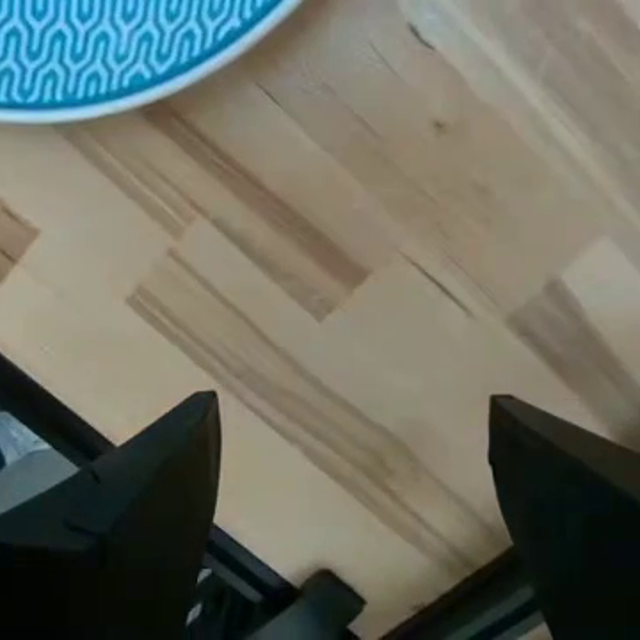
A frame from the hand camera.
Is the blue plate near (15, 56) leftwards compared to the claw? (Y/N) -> Y
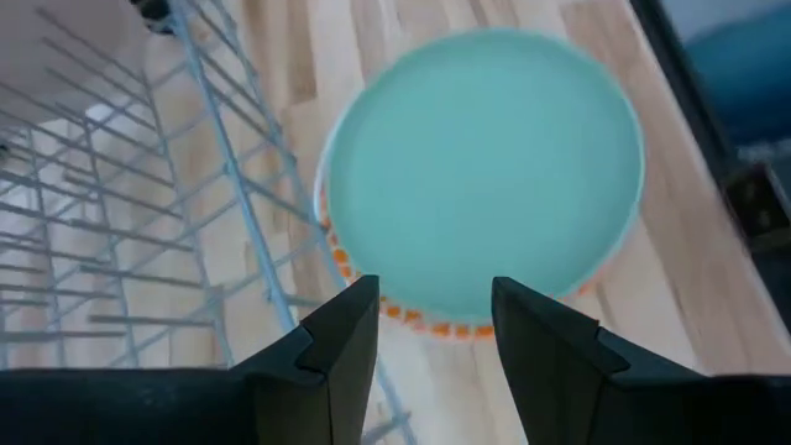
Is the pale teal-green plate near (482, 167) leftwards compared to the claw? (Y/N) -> N
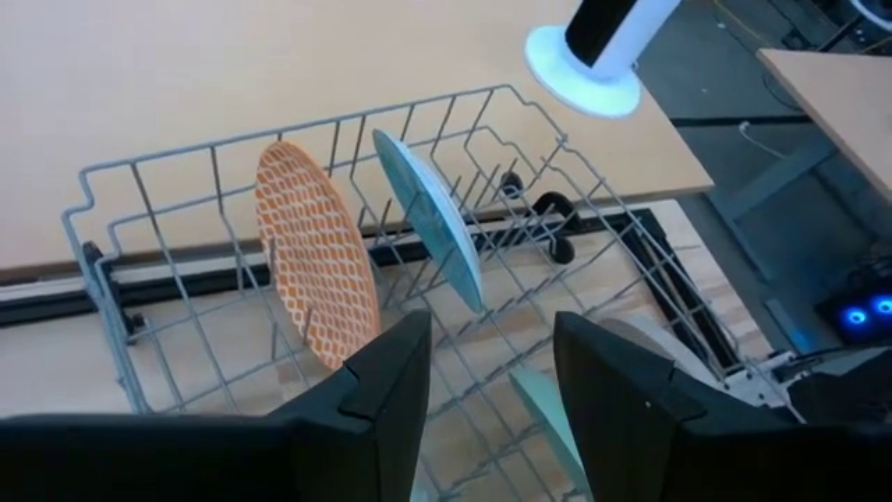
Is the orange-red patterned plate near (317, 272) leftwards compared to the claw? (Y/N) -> Y
